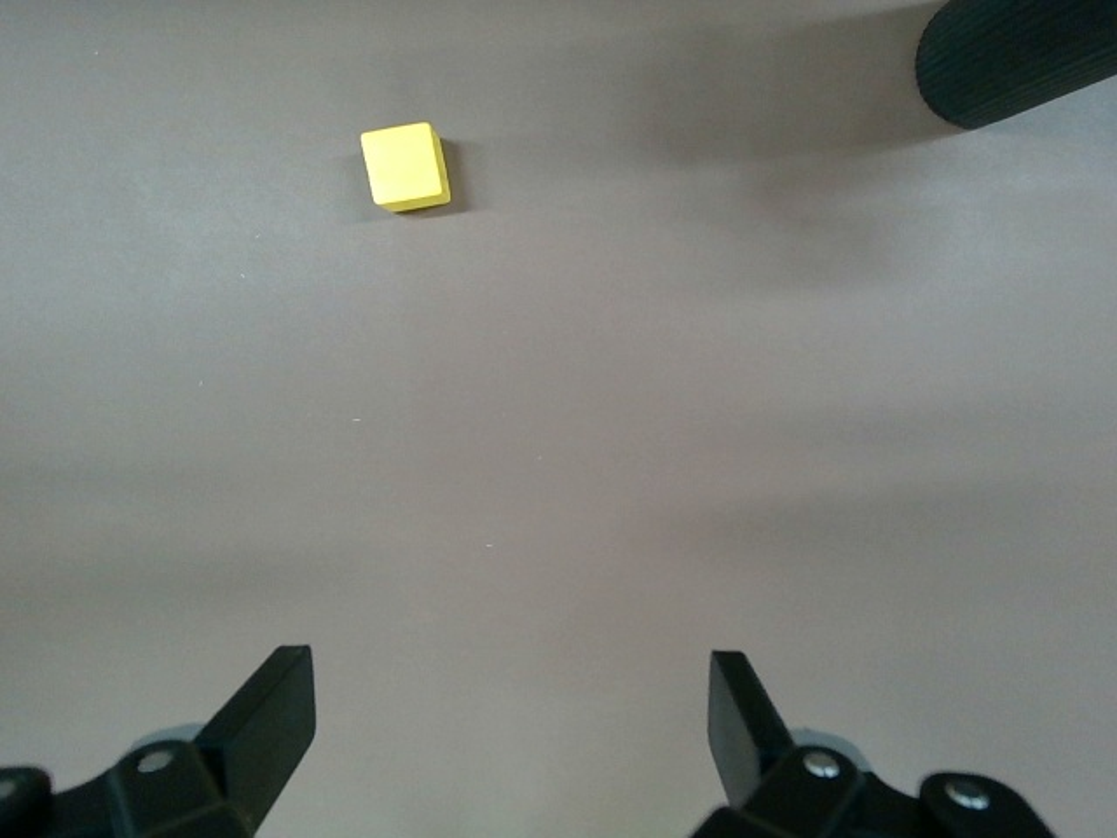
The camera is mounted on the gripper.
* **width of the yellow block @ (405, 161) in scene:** 5cm
